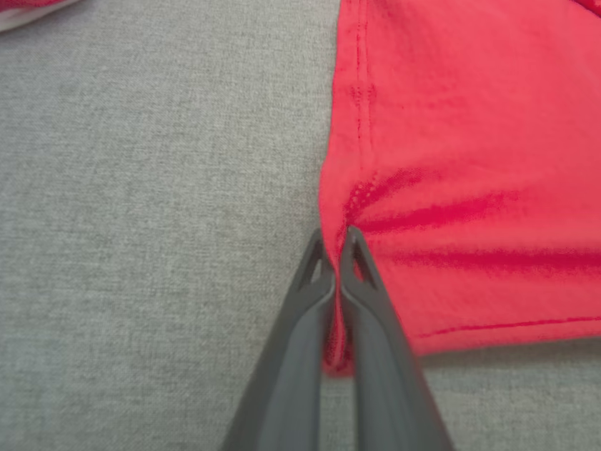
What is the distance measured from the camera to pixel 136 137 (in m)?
0.142

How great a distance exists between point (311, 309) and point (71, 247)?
9.0 cm

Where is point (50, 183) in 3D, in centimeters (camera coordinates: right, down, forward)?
(-9.0, -1.5, 12.9)

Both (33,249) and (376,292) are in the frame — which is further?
(33,249)

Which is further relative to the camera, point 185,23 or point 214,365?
point 185,23

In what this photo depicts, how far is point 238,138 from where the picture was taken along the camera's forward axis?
0.146 meters

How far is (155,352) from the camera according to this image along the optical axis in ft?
0.357

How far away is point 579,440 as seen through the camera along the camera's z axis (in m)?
0.107

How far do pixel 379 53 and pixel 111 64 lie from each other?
133mm

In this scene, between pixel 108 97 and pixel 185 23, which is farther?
pixel 185 23

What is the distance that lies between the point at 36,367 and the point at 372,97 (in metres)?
0.165

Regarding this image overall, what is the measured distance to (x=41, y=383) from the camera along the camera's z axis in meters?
0.103

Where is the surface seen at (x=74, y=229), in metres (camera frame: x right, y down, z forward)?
(-0.076, 0.001, 0.122)

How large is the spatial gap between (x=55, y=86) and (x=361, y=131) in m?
0.134

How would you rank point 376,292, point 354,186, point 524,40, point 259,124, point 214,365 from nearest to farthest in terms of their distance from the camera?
point 376,292, point 214,365, point 354,186, point 259,124, point 524,40

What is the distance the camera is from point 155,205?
128mm

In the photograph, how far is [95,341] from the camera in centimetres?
10.8

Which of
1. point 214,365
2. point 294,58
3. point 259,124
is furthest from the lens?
point 294,58

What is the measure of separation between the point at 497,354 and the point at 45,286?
151mm

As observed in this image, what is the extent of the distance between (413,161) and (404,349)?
94mm

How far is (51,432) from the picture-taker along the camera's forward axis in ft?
0.327

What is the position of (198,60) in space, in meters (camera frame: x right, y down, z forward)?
(-0.049, -0.080, 0.169)

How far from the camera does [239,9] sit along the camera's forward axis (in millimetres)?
197
